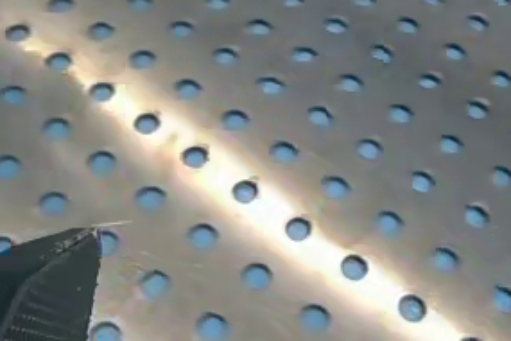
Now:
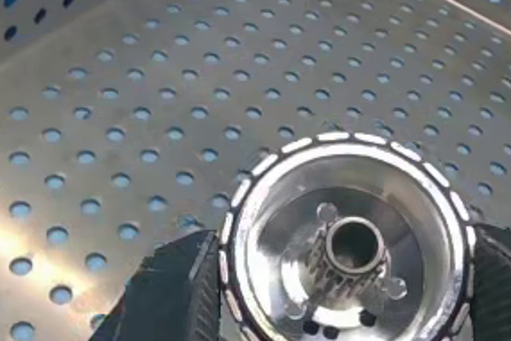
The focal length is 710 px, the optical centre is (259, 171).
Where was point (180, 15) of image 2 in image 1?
out of view
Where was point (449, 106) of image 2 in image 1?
out of view
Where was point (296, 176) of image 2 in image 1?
moved
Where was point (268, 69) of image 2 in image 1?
out of view
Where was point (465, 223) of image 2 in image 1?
on the gripper
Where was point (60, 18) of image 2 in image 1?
out of view
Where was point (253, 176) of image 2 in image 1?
moved
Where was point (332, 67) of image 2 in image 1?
out of view
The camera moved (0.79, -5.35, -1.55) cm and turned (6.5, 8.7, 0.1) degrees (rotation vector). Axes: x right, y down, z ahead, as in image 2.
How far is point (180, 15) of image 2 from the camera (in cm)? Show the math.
Same point in image 1: out of view, so can't triangulate
Depth ≈ 31.5 cm
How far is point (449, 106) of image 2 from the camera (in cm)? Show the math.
Same point in image 1: out of view, so can't triangulate
Depth ≈ 31.9 cm
